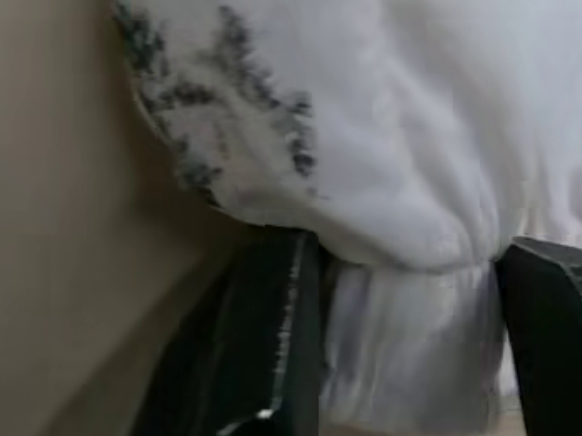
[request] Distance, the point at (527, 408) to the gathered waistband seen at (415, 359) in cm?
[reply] About 1.6 cm.
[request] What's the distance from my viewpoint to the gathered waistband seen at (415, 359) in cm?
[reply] About 8.7 cm.
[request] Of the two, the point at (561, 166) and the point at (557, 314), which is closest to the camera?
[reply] The point at (557, 314).
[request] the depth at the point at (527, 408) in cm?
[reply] About 8.2 cm.
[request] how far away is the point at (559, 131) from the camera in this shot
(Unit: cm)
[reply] About 9.4 cm.
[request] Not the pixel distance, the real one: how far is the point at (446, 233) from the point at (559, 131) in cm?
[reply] About 2.8 cm.
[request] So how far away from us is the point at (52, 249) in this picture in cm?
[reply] About 8.2 cm.
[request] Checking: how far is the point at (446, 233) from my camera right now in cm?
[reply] About 8.1 cm.
